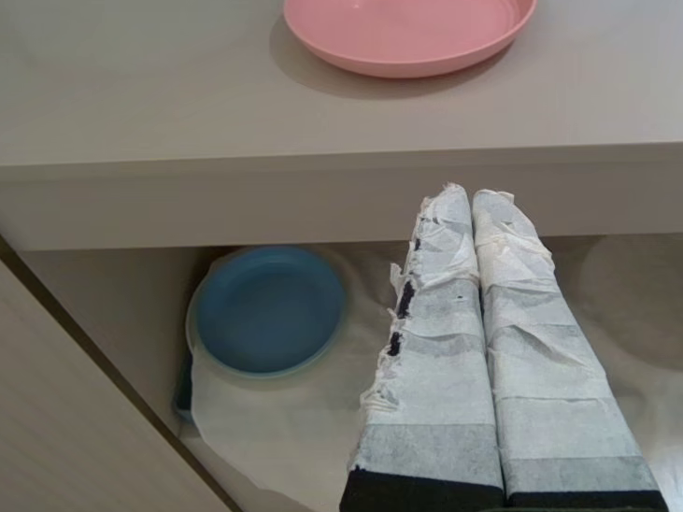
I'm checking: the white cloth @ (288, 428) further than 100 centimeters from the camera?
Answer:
no
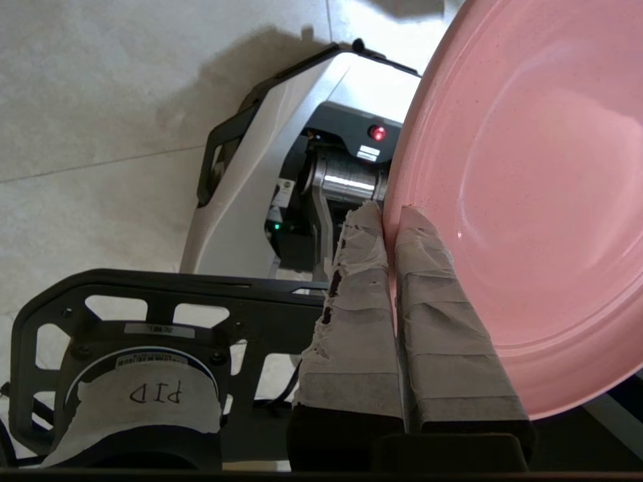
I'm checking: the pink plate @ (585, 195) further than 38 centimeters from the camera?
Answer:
no
